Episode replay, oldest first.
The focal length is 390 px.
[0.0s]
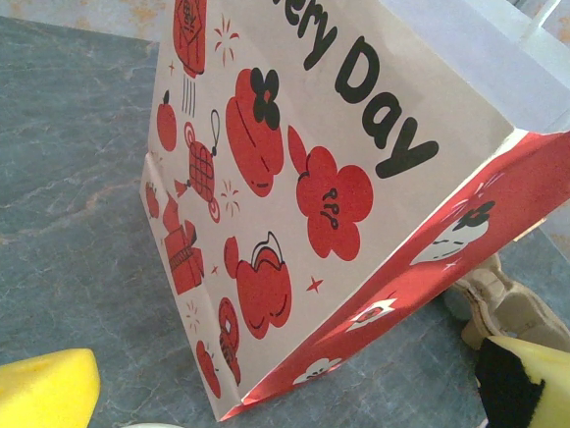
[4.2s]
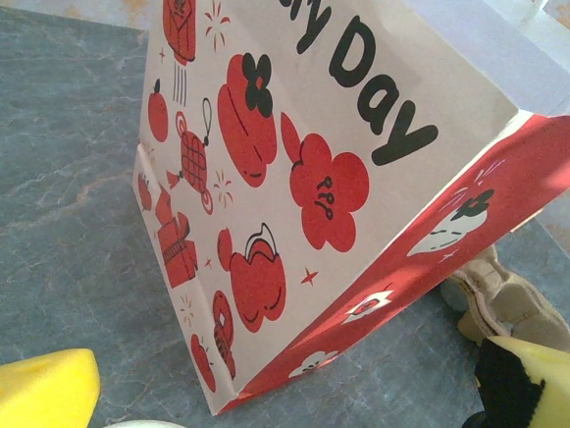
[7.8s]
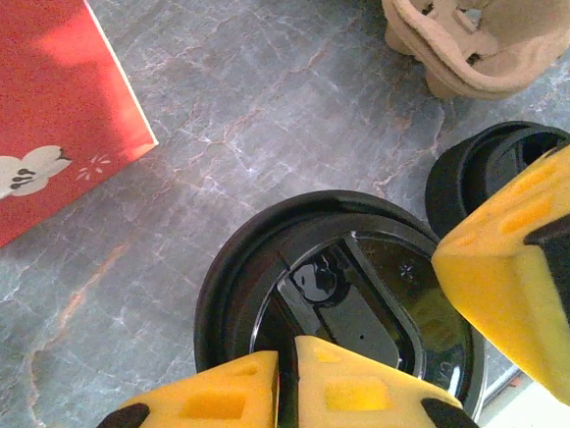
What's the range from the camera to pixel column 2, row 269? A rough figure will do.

roughly 20 cm

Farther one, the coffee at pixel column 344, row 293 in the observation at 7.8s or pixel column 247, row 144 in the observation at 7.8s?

pixel column 247, row 144 in the observation at 7.8s

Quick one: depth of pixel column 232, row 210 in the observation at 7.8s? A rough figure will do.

roughly 23 cm

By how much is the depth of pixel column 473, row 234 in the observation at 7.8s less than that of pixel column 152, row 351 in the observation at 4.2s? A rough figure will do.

18 cm

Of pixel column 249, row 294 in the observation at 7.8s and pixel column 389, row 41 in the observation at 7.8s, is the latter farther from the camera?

yes

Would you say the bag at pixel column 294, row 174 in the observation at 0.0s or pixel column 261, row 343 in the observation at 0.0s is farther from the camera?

pixel column 261, row 343 in the observation at 0.0s

